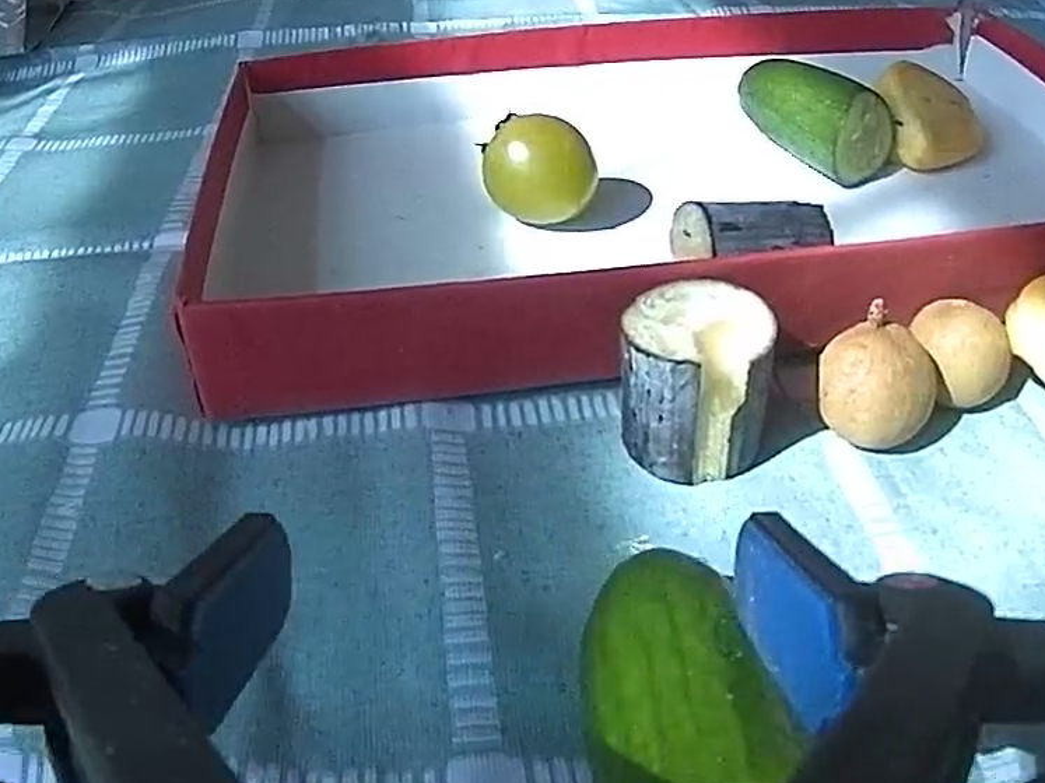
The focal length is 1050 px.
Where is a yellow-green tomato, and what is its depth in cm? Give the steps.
Position in the image: (536, 164)
Endpoints: (481, 169), (596, 169)
Apparent size = 596 − 481 = 115 px
Physical size ≈ 3.5 cm
Depth = focal length × physical size ÷ apparent size = 1050 × 3.5 ÷ 115 = 32.0 cm
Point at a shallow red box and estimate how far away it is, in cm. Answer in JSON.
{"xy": [350, 203], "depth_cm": 34.9}
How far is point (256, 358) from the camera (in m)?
0.240
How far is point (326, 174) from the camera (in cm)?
36.8
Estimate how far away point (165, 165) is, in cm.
39.5
